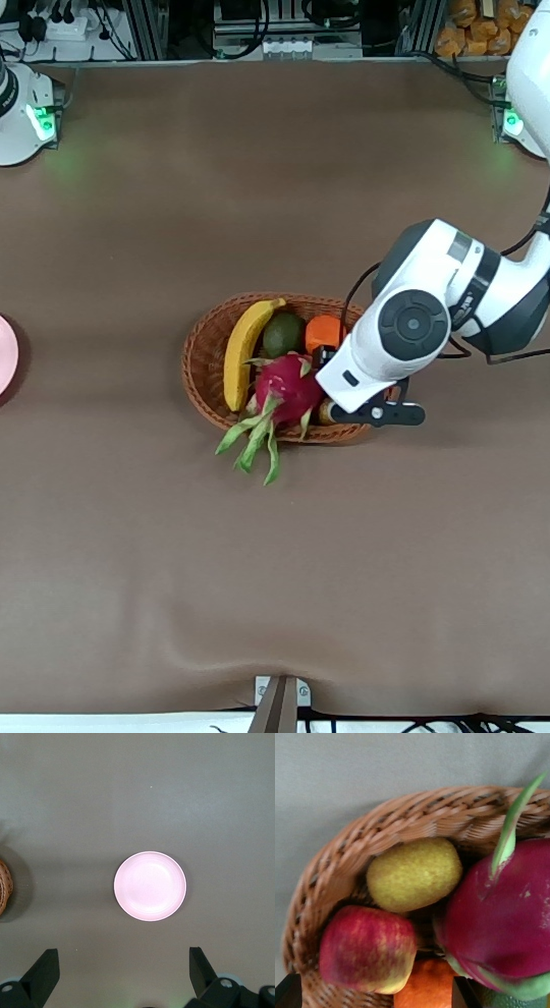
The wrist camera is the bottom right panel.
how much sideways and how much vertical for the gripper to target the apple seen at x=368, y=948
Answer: Left: 6 mm, up: 26 mm
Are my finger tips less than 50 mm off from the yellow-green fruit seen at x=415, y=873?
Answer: No
